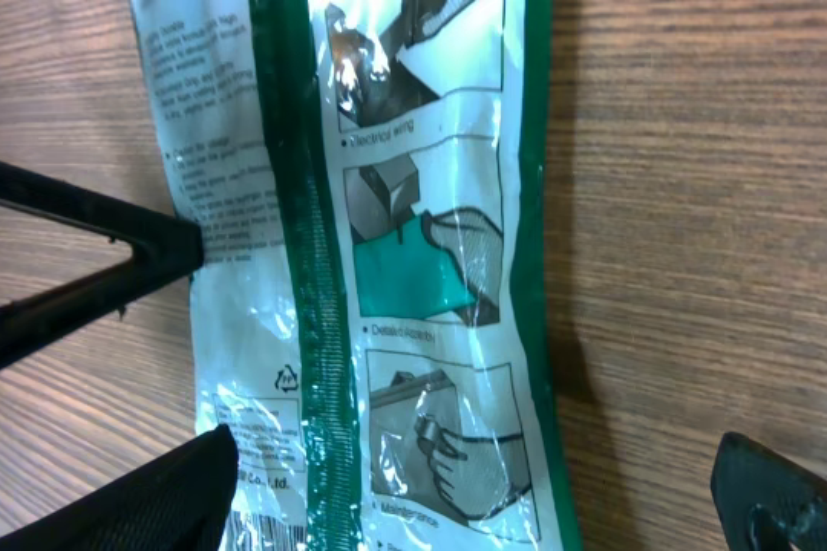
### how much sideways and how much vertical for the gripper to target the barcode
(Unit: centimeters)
7.1cm left, 6.6cm down

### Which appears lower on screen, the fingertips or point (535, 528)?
point (535, 528)

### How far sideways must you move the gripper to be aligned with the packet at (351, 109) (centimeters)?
3.0cm left

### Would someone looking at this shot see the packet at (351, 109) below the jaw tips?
no

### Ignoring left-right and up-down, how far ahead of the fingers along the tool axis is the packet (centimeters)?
5.3cm

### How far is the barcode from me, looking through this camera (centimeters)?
15.5cm

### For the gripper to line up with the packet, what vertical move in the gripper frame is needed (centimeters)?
5.8cm up

